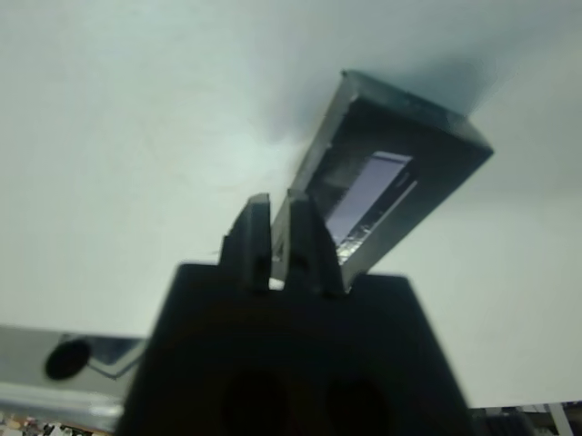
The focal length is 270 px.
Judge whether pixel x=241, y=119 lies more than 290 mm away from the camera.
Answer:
No.
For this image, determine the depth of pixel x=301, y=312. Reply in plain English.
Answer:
Roughly 49 mm.
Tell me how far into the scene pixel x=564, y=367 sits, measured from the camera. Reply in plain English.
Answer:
Somewhere near 259 mm.
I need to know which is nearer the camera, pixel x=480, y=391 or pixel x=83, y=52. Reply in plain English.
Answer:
pixel x=83, y=52
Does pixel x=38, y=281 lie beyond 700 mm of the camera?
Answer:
No.
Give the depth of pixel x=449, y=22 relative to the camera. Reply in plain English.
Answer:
I'd say 86 mm.
